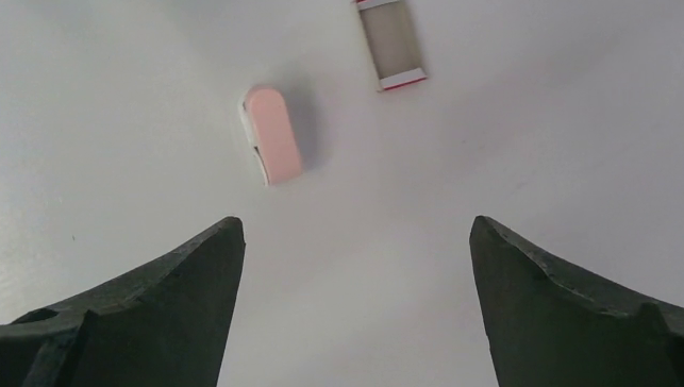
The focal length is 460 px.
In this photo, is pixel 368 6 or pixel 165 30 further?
pixel 368 6

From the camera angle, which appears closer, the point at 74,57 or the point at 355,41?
the point at 74,57

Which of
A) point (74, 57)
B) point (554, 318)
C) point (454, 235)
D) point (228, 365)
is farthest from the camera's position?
point (454, 235)

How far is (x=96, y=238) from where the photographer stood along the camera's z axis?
290 mm

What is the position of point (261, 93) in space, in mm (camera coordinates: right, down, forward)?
(-47, -59, 269)

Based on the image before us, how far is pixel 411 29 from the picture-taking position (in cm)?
33.6

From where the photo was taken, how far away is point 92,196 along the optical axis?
11.32 inches

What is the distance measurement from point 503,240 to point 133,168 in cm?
24.8

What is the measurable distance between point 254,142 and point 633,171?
1.135 ft

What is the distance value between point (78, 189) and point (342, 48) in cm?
19.4

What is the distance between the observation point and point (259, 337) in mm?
324

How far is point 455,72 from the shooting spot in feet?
1.150

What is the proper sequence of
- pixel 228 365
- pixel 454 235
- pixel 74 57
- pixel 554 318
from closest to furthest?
1. pixel 554 318
2. pixel 74 57
3. pixel 228 365
4. pixel 454 235

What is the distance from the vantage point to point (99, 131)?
0.286 m

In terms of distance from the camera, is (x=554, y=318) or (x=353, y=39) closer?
(x=554, y=318)

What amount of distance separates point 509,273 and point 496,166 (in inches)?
10.67

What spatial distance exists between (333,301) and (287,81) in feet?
0.527

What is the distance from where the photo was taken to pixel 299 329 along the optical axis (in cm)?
33.1

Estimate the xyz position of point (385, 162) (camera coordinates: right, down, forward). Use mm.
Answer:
(33, -23, 340)

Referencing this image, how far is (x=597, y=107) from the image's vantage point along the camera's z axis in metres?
0.392

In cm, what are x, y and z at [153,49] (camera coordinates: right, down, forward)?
(-11.9, -9.1, 29.1)

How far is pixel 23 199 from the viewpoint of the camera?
0.278 meters

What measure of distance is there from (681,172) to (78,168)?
20.18 inches
